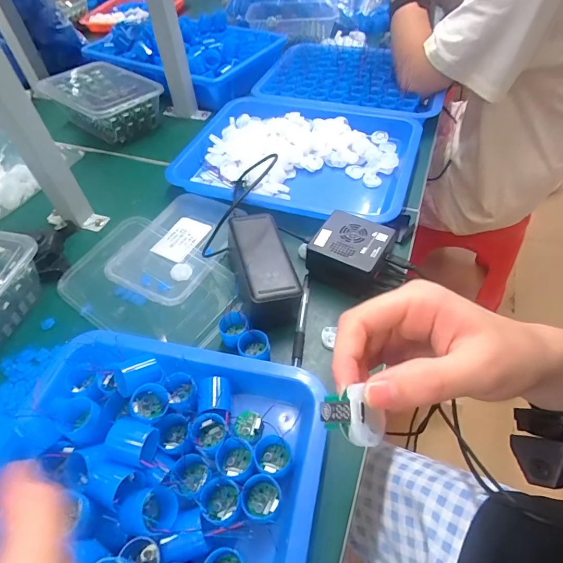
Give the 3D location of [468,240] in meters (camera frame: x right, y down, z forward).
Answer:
(0.480, -0.106, 0.972)

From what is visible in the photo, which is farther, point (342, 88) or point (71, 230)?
point (342, 88)

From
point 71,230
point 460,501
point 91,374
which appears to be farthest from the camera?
point 71,230

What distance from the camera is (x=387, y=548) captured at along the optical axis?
45.2 cm

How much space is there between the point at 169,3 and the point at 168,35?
4.4 cm

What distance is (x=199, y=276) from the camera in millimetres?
443

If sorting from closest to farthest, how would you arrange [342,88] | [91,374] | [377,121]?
[91,374] < [377,121] < [342,88]

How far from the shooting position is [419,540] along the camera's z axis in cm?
42.8

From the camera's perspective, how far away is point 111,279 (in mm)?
451

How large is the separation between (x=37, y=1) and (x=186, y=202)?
563mm

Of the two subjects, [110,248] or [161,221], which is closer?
[110,248]

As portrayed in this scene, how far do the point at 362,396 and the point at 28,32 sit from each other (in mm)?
901

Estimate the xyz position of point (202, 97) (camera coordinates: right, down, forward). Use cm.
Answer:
(-14.5, -33.5, 69.1)

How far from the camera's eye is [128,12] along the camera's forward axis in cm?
106.4

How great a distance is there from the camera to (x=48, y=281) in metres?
0.46

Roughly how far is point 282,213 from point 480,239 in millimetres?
674

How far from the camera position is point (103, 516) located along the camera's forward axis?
0.27m

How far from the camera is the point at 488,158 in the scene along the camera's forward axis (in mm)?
752

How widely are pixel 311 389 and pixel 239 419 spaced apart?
0.229ft

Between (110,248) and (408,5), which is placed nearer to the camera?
(110,248)

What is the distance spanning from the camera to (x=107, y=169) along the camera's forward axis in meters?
0.60

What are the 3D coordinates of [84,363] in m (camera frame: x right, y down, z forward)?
(-0.186, 0.078, 0.359)

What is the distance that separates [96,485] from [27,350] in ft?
0.65
